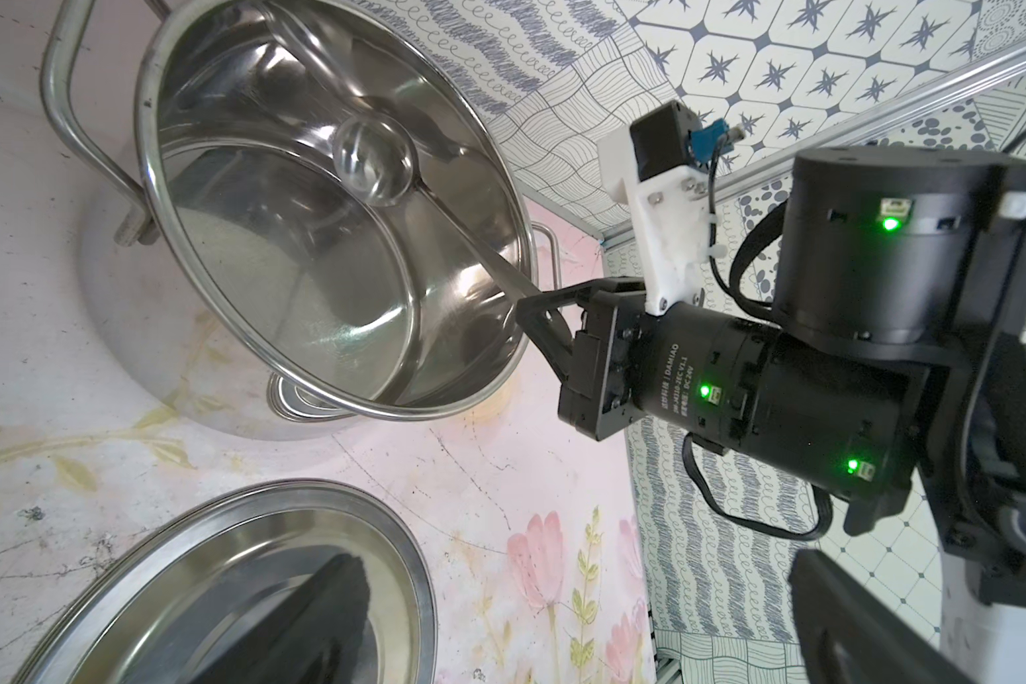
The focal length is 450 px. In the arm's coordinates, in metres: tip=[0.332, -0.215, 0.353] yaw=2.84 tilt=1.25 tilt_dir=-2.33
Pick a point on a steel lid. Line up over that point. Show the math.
Steel lid: pixel (199, 581)
Where the gripper would land: (140, 603)
Offset right in the picture ≈ 0.025 m
Offset up in the picture ≈ 0.012 m
Picture right, in the arm's axes = (cos(yaw), sin(yaw)) = (cos(2.84), sin(2.84)) = (-0.955, 0.297)
Picture up, in the arm's axes = (-sin(yaw), cos(yaw)) = (-0.297, -0.955)
Move = offset right × picture right + offset up × picture up = 0.025 × (-0.955, 0.297) + 0.012 × (-0.297, -0.955) = (-0.027, -0.004) m
Target = tip + move = (0.332, -0.215) + (-0.027, -0.004) = (0.305, -0.219) m
Length of the move = √((-0.027)² + (-0.004)²) = 0.027 m
Already lined up (within 0.02 m)? 0.027 ≥ 0.02, so no
